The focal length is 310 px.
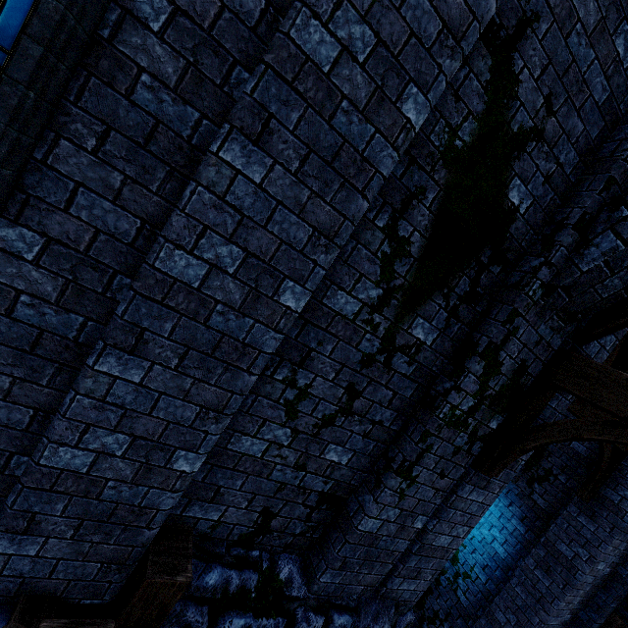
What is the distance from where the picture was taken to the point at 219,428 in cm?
237

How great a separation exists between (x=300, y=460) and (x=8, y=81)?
3288mm

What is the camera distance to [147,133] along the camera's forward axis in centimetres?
188

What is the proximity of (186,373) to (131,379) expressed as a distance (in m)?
0.33

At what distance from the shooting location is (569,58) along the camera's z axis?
2666 millimetres

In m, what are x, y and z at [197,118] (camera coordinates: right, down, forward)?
(-0.72, -1.21, 1.93)

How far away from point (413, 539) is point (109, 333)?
4134 millimetres

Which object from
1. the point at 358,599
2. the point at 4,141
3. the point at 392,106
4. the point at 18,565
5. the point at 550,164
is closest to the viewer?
the point at 4,141

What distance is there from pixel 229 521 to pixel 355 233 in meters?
2.98

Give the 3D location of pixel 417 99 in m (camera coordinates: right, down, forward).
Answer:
(0.68, -1.41, 2.06)

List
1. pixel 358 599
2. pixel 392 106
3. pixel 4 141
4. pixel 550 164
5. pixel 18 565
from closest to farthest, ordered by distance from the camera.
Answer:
1. pixel 4 141
2. pixel 392 106
3. pixel 18 565
4. pixel 550 164
5. pixel 358 599

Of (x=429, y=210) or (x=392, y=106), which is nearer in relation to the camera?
(x=392, y=106)

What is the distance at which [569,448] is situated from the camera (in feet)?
24.5

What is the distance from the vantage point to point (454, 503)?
379cm

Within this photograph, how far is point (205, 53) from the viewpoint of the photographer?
1845mm

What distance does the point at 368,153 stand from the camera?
2.07 m

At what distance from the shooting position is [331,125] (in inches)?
76.2

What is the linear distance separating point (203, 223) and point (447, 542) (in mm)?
4723

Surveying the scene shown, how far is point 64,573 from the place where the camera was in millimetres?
2326

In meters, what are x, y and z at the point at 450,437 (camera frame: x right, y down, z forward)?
(1.46, 1.31, 3.34)

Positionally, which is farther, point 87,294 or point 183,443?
point 183,443

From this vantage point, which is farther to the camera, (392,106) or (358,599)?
(358,599)

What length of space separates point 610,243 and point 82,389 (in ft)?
14.2
